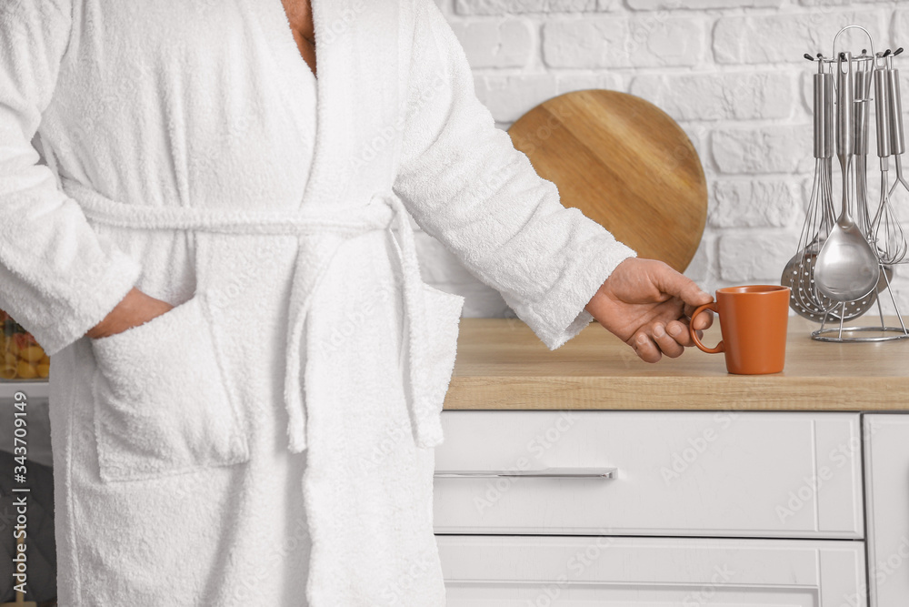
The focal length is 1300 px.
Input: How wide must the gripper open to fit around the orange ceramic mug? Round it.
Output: 0.1 meters.
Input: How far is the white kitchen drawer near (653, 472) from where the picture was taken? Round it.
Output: 1.5 meters.
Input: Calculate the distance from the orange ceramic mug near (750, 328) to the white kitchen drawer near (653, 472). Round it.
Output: 0.2 meters.
